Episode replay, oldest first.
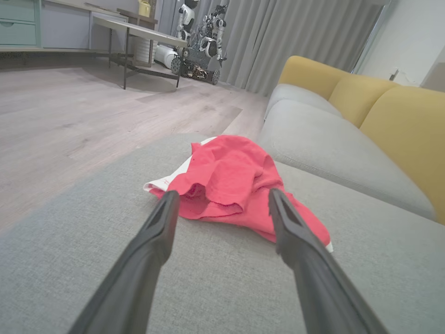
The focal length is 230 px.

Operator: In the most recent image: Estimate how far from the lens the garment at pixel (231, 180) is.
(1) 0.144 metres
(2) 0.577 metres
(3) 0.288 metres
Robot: 3
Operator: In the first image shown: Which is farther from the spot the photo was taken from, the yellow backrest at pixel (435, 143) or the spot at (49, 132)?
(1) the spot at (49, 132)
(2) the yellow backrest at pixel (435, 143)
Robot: 1
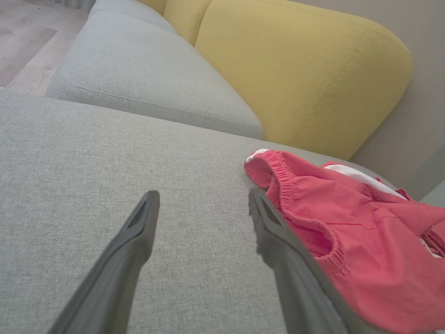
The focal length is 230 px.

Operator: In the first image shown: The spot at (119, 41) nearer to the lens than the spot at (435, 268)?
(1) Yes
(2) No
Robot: 2
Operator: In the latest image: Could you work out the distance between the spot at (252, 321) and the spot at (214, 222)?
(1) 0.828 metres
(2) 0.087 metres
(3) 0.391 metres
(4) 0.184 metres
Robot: 2
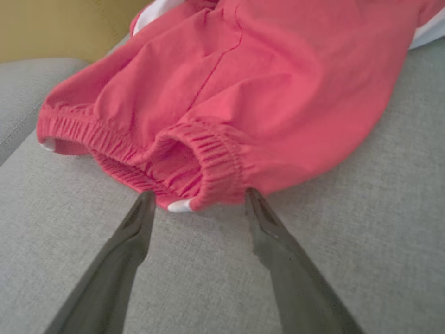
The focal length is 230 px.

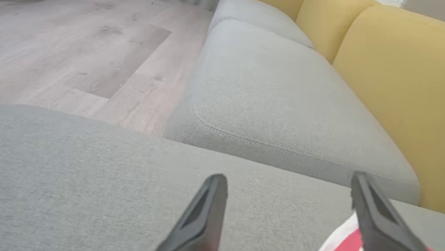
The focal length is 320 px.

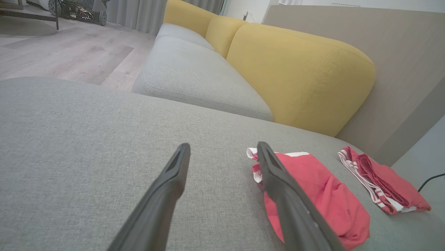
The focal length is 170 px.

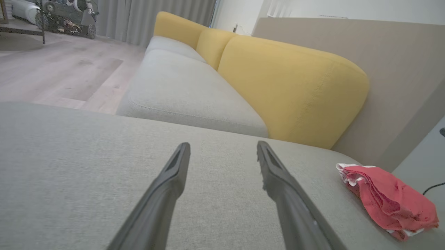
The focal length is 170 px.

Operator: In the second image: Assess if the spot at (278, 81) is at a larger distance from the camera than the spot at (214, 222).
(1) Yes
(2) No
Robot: 1
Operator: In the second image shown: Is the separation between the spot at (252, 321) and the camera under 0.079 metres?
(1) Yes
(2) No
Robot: 2
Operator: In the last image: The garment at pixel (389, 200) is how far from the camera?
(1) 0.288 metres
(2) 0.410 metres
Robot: 1
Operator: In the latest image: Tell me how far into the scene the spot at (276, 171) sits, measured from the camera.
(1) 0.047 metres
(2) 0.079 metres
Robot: 2
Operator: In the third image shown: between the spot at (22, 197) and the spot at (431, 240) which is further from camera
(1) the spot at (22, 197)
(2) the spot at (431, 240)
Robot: 1
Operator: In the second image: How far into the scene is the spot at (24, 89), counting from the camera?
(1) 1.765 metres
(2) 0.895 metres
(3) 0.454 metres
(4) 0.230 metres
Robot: 2
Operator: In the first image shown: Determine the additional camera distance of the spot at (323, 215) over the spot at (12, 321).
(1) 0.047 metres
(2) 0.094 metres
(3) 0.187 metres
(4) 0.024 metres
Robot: 3
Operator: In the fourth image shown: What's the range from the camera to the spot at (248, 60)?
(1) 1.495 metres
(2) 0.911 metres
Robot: 2
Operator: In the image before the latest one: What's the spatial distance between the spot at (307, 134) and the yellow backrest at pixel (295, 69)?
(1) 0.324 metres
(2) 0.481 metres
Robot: 1
